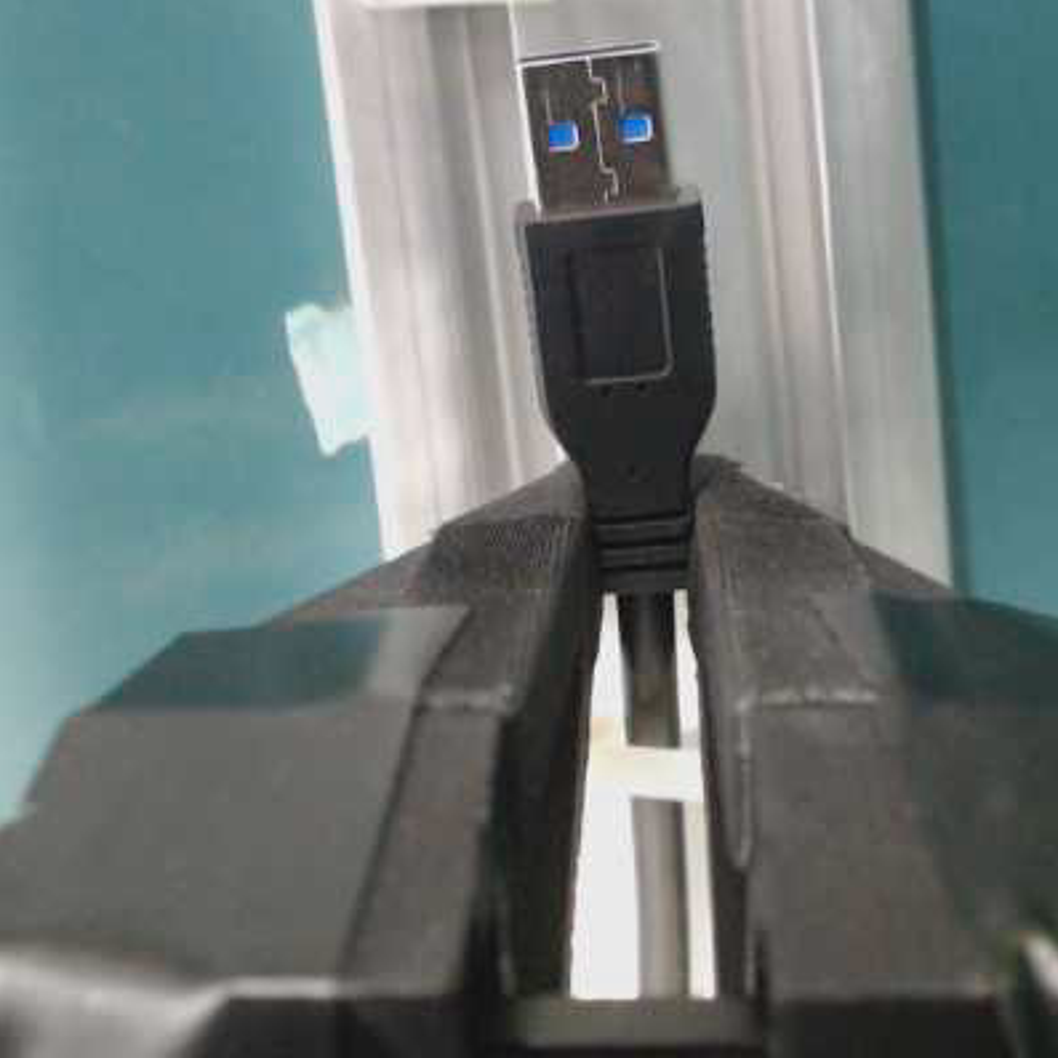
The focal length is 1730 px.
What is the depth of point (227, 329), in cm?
19.6
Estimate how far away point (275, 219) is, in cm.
19.5
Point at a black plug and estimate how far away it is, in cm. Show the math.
Pixel: (614, 243)
Edge pixels: (590, 51), (656, 591)
Apparent size = sqrt((656 - 590)^2 + (591 - 51)^2) = 544 px
True size: about 4.7 cm
Depth = focal length * true size / apparent size = 1730 * 4.7 / 544 = 14.9 cm
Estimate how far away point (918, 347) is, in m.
0.180
